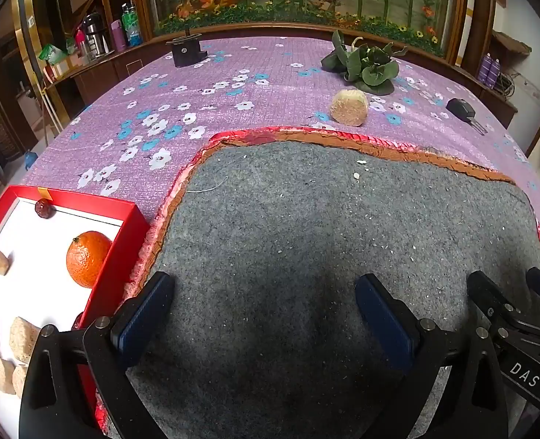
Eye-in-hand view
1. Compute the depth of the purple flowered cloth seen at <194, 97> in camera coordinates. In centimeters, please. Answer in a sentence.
In camera coordinates, the purple flowered cloth seen at <194, 97> has a depth of 25.3 cm.
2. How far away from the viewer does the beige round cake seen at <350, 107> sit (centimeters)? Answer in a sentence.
The estimated depth of the beige round cake seen at <350, 107> from the camera is 19.1 cm.
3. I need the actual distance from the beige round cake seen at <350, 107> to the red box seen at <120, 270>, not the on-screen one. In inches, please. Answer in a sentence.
The estimated distance from the red box seen at <120, 270> to the beige round cake seen at <350, 107> is 9.0 in.
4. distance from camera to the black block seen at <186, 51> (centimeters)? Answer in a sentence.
The black block seen at <186, 51> is at a depth of 32.9 cm.
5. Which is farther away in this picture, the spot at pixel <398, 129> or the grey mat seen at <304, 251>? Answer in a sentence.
Measured from the camera, the farther of the spot at pixel <398, 129> and the grey mat seen at <304, 251> is the spot at pixel <398, 129>.
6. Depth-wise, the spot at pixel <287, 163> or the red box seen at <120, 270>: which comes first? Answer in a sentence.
Of the spot at pixel <287, 163> and the red box seen at <120, 270>, nearest the camera position is the red box seen at <120, 270>.
